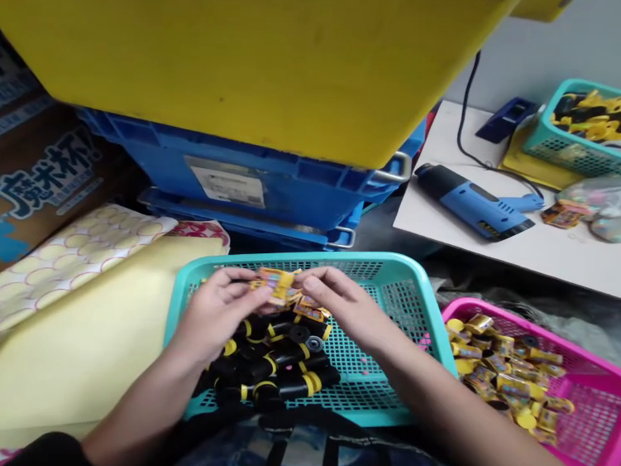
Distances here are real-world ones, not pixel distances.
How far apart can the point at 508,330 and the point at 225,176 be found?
71.3 centimetres

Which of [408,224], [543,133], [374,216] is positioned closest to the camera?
[408,224]

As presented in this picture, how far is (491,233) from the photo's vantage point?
532 millimetres

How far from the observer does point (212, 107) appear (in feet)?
0.755

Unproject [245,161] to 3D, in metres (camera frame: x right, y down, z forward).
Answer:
(-0.082, -0.115, 0.322)

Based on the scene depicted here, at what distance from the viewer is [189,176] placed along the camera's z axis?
39.8cm

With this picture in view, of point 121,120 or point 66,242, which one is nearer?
point 121,120

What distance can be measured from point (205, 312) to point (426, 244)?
739 mm

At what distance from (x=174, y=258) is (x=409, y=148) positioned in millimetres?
421

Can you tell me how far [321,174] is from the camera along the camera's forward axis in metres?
0.305

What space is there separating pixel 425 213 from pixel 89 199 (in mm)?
686

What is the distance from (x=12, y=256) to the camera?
37.9cm

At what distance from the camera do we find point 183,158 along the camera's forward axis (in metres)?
0.351

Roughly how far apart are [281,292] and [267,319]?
14.7cm

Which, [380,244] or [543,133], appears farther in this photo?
[380,244]

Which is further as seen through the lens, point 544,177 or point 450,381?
point 544,177

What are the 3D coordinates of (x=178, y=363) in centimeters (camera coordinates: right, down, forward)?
(-11.1, 14.4, 19.4)

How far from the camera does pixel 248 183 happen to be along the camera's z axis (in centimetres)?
38.2

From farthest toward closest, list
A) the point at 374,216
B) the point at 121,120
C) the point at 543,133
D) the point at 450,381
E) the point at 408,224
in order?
the point at 374,216
the point at 543,133
the point at 408,224
the point at 121,120
the point at 450,381

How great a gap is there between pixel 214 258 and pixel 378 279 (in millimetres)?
275

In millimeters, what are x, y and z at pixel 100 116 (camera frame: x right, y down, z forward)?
(-237, -173, 281)

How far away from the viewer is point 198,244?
0.474 meters

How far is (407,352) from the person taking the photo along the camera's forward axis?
228 millimetres
